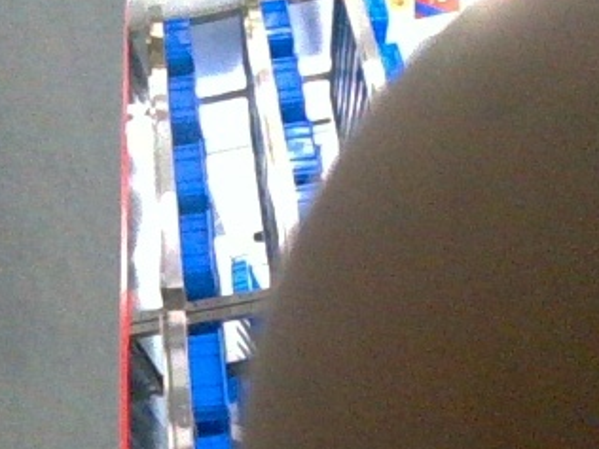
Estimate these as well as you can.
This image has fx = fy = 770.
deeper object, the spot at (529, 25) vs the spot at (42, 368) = spot at (42, 368)
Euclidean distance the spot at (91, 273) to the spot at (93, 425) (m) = 0.14
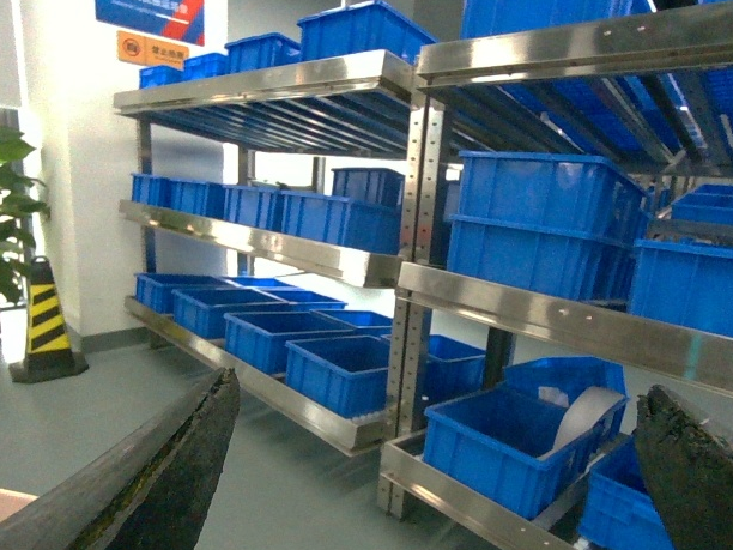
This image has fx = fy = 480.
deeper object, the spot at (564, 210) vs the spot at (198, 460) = spot at (564, 210)
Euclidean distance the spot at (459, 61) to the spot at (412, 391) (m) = 0.96
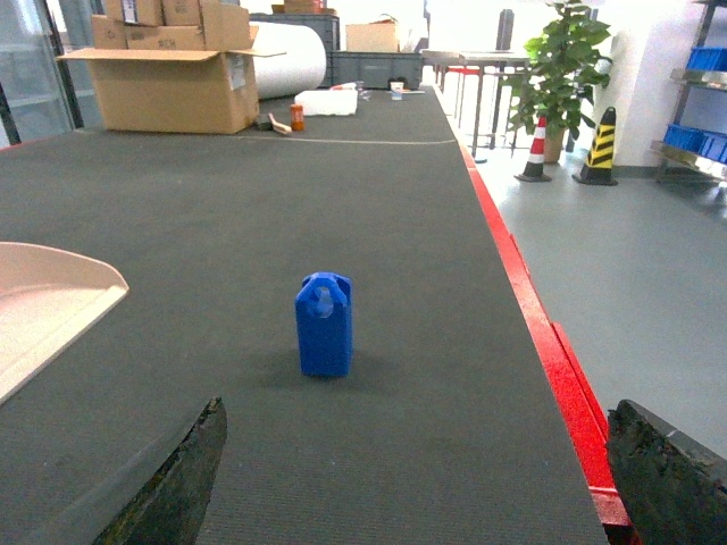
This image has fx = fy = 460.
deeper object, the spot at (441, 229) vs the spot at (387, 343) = spot at (441, 229)
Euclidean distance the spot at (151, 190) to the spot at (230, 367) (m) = 0.67
